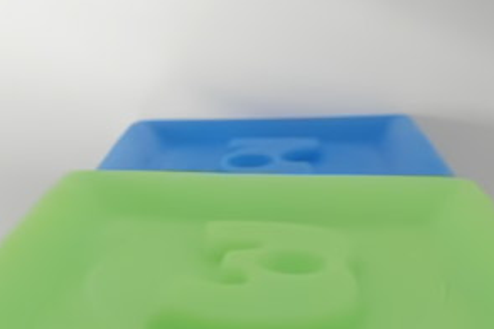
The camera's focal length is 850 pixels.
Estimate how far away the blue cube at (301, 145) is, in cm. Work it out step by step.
Real span ≈ 5.5 cm
Edges: (117, 145), (430, 145)
Apparent span = 430 − 117 = 313 px
Distance = focal length × real span / apparent span = 850 × 5.5 / 313 = 14.9 cm
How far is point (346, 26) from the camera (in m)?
0.16
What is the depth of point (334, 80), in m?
0.16
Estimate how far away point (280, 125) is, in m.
0.16
